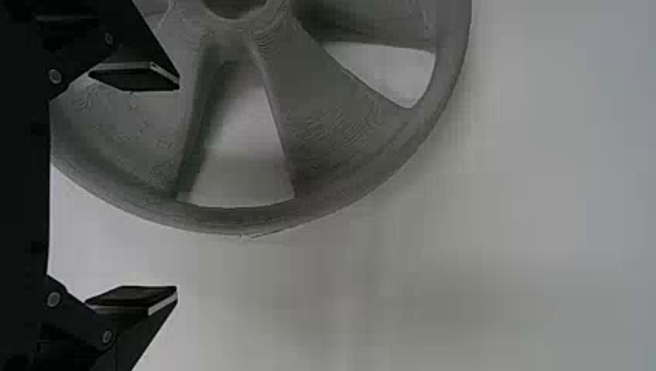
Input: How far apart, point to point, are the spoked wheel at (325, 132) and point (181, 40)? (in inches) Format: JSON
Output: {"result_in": 4.2}
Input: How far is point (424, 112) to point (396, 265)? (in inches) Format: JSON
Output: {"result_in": 4.3}
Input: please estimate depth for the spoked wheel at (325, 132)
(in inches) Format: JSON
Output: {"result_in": 8.7}
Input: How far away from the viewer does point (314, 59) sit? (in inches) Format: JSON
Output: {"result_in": 8.7}
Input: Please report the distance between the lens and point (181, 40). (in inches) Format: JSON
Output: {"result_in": 8.2}
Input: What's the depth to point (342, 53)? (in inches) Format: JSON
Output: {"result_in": 9.5}
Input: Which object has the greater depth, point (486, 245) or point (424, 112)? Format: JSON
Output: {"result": "point (486, 245)"}
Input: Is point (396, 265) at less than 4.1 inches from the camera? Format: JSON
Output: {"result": false}
